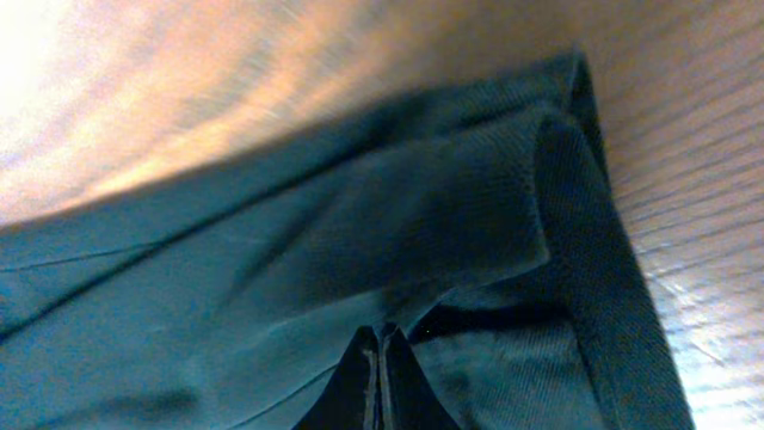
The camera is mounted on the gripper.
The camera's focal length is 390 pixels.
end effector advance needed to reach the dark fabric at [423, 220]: 1 inch
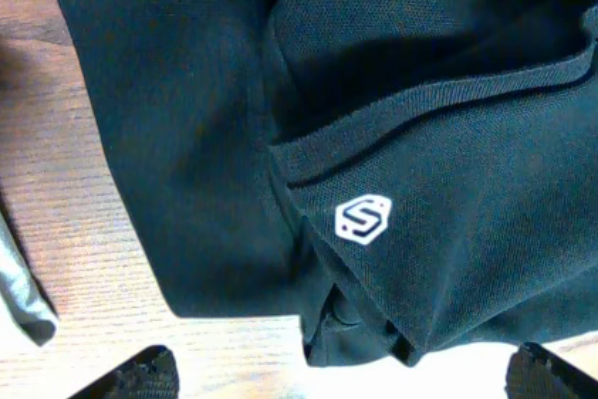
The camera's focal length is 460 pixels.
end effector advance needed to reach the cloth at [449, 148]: 3 inches
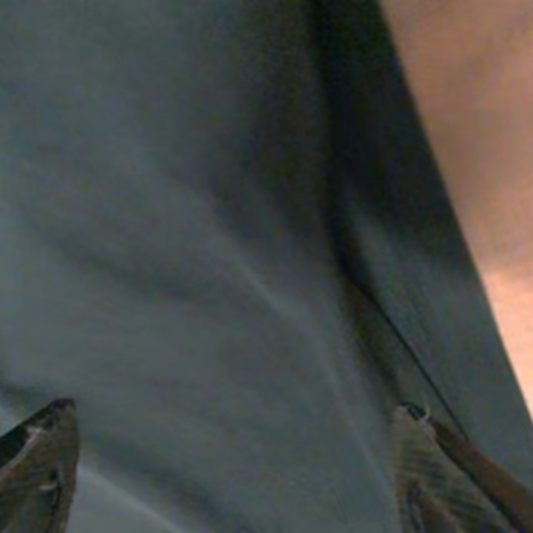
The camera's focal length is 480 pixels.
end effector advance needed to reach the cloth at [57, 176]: 4 inches
